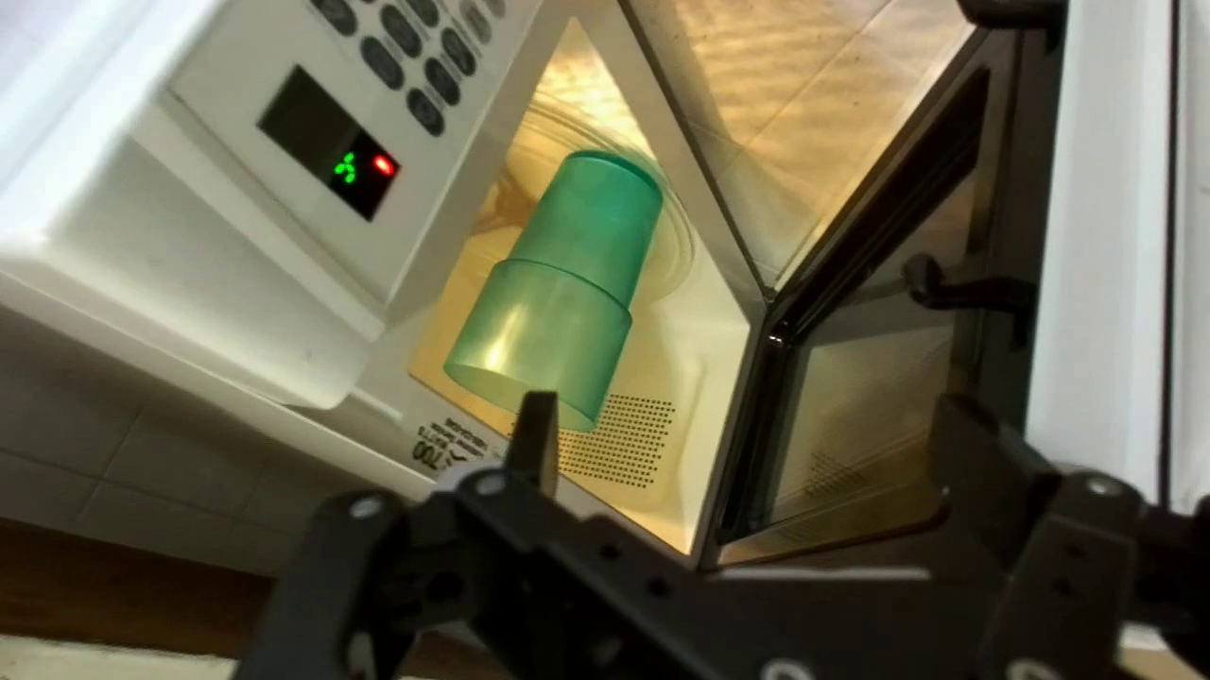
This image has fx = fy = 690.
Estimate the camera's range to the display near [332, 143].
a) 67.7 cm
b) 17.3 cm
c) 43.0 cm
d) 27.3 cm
b
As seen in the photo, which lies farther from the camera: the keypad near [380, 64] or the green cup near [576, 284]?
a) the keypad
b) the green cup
b
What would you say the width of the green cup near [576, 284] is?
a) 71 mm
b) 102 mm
a
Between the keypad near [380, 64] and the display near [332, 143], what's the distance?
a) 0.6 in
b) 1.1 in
b
